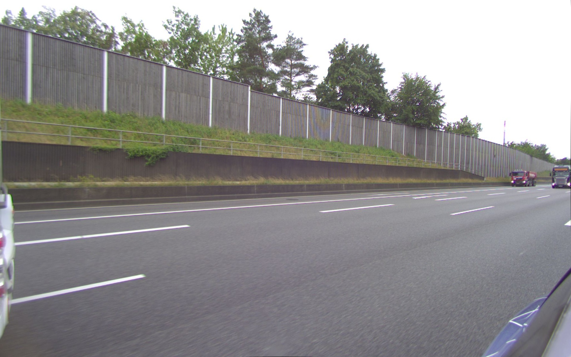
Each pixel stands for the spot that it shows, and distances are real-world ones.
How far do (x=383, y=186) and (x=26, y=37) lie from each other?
1259 inches

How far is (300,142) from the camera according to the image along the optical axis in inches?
1196

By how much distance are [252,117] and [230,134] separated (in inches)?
172

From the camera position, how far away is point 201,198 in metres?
18.0

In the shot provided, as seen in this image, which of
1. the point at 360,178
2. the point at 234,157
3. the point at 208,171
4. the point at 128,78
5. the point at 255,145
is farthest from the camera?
the point at 360,178

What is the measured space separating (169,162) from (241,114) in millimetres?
11249

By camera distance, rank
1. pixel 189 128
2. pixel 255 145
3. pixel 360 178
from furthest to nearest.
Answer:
pixel 360 178 > pixel 255 145 > pixel 189 128

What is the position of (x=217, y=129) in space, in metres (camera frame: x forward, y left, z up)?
(24.49, 5.29, 3.65)

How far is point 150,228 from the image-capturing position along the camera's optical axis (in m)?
8.31

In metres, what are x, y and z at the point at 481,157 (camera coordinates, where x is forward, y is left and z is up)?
(59.96, -40.58, 3.43)

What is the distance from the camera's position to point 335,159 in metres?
30.0

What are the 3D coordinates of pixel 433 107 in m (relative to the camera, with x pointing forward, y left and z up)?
(46.60, -23.92, 10.27)

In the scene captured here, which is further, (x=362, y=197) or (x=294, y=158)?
(x=294, y=158)

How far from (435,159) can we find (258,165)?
3891 centimetres

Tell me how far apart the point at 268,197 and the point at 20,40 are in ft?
61.1

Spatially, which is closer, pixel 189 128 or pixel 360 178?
pixel 189 128

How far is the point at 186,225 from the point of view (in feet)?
28.7

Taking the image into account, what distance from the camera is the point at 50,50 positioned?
1.95 metres

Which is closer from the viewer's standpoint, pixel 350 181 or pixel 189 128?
pixel 189 128

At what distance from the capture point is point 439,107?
49.8 metres

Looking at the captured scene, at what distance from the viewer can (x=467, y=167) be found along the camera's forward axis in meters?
55.7

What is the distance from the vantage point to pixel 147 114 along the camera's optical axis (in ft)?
73.2

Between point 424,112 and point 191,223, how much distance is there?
153 ft
